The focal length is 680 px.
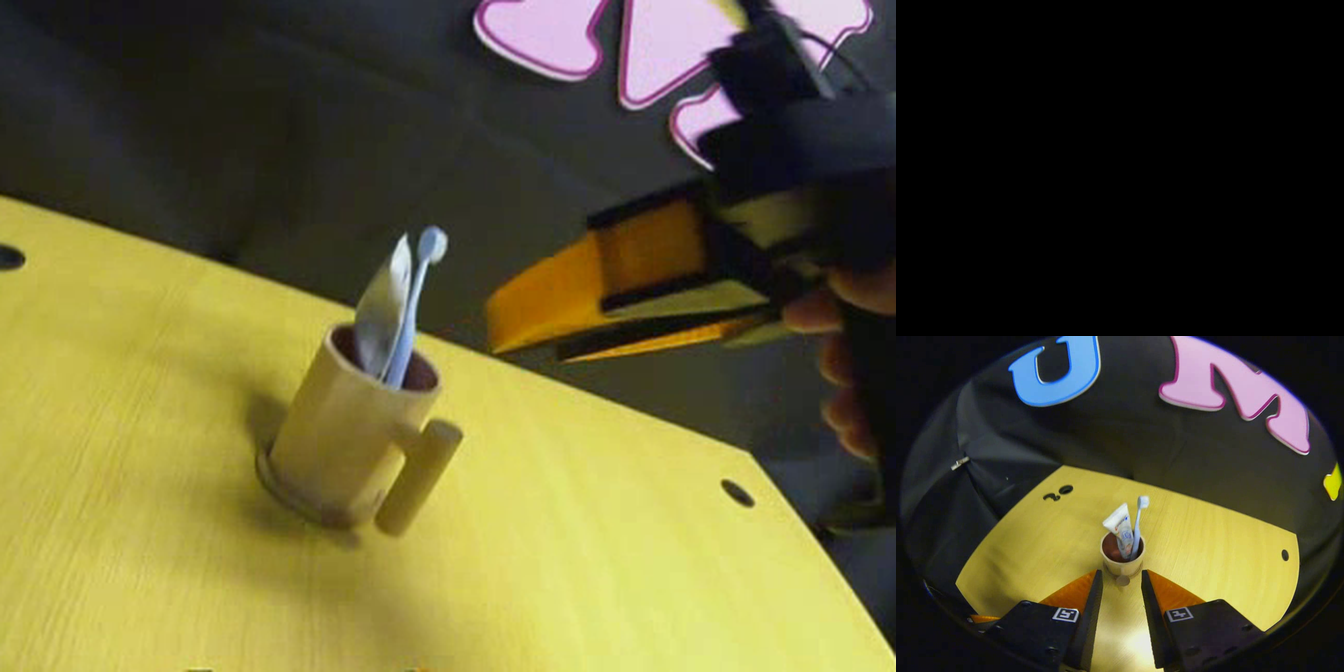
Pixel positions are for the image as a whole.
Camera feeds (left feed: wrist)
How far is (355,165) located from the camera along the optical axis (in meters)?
0.568

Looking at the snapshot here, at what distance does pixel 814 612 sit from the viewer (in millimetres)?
598

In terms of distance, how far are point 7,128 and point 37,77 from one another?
6.8 centimetres

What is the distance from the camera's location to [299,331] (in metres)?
0.595

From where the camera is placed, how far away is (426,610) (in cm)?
35.7

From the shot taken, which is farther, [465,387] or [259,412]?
[465,387]

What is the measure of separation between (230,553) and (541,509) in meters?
0.278

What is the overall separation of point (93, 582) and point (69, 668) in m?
0.057

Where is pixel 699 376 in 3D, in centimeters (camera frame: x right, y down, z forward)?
(32.0, 5.1, 79.4)

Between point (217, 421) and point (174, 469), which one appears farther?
point (217, 421)

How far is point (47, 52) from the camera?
1.436 feet

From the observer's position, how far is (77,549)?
27.3 cm

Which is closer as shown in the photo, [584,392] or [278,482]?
[278,482]

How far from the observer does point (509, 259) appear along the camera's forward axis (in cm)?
65.8

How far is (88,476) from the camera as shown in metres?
0.319

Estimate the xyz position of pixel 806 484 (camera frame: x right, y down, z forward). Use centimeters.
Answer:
(60.5, 25.6, 96.2)

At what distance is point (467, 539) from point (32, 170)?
0.535 m
